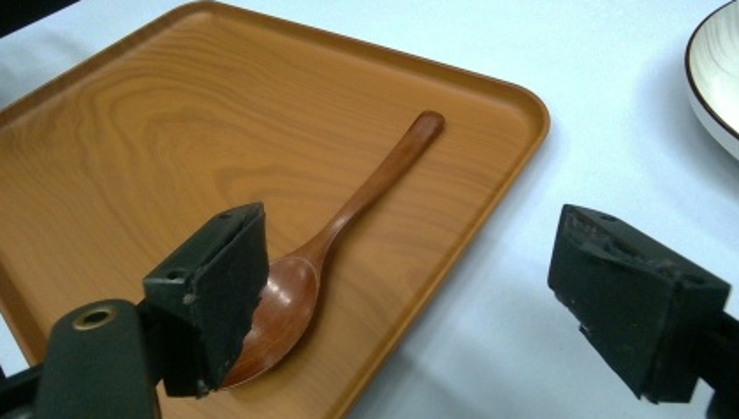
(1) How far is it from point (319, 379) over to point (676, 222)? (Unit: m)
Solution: 0.172
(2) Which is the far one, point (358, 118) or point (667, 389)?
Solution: point (358, 118)
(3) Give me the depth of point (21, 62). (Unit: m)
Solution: 0.402
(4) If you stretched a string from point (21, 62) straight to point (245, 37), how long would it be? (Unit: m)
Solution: 0.262
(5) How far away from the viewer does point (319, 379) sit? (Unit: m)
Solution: 0.154
